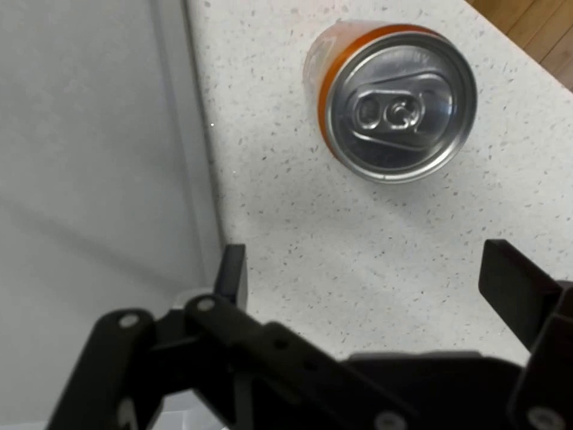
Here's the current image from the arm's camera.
<question>From where the camera sits, does the spot at pixel (258, 94) lie nearer than the spot at pixel (140, 282)?</question>
<answer>Yes</answer>
<question>What distance is the spot at pixel (64, 238) from the camera at in mm?</question>
<answer>282 millimeters</answer>
<question>Is the spot at pixel (464, 298) or is the spot at pixel (407, 128) the farther one from the camera?</question>
<answer>The spot at pixel (464, 298)</answer>
<question>How far does the spot at pixel (183, 175) lie from the point of view of this shot in mm?</question>
<answer>267 millimeters</answer>
<question>Find the depth of the spot at pixel (539, 58). Use mm.</question>
<answer>1097 millimeters</answer>
